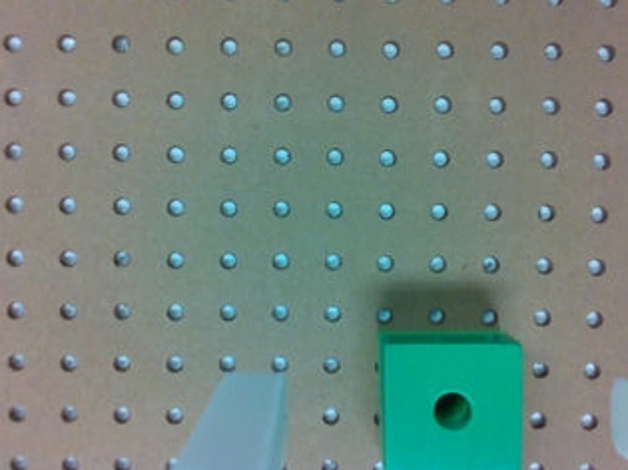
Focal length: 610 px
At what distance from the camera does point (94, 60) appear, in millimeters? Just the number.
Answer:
290
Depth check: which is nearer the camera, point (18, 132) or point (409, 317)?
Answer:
point (409, 317)
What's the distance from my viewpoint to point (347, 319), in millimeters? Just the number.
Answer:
297
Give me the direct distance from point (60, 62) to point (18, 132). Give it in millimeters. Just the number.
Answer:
38
